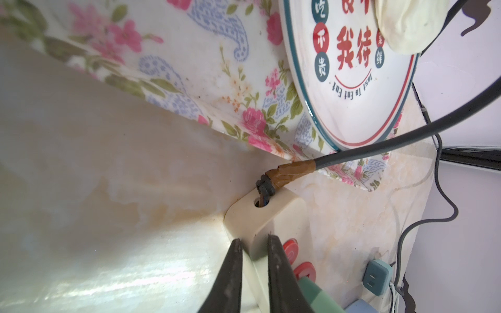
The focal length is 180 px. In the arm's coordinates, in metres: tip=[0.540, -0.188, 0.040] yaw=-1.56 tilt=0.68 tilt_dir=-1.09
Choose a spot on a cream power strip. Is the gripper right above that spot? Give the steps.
Cream power strip: at (273, 217)
Going straight down, the gripper lands at: (252, 250)
Gap right in the image ≈ 0.010 m
Gap up in the image ≈ 0.017 m
Image right, in the arm's axes = (cos(yaw), sin(yaw)) = (cos(-1.56), sin(-1.56)) = (0.011, -1.000)
Image up, in the arm's axes = (-sin(yaw), cos(yaw)) = (1.000, 0.011)
Move = gap right × image right + gap up × image up = 0.010 × (0.011, -1.000) + 0.017 × (1.000, 0.011) = (0.017, -0.010) m
Target = tip + move = (0.540, -0.188) + (0.017, -0.010) = (0.557, -0.198) m
Distance to move = √(0.017² + (-0.010)²) = 0.01972 m
Lined up (within 0.02 m)? 0.01972 < 0.02, so yes
